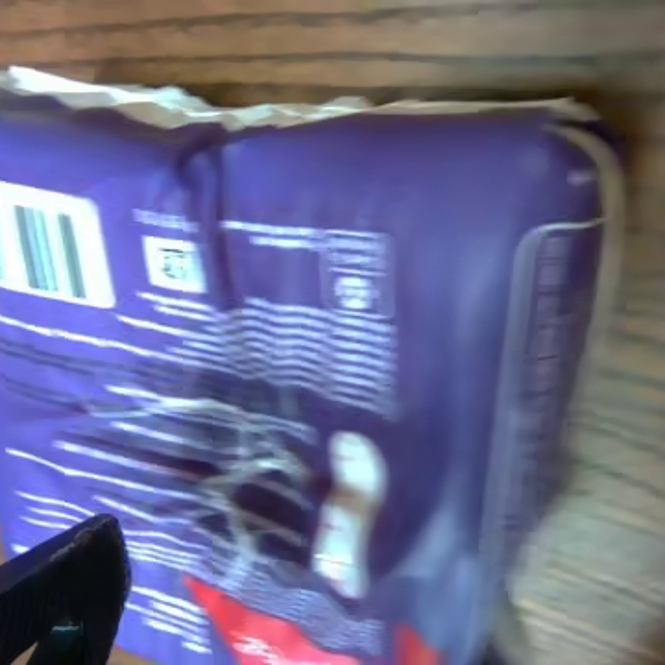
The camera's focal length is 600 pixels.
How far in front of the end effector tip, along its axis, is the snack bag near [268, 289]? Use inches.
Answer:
0.4 in along the approach axis.
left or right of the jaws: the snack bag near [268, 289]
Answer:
For the snack bag near [268, 289], it's left.
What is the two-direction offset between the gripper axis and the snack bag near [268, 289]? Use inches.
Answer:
You'd move 0.8 in left and 1.6 in up.
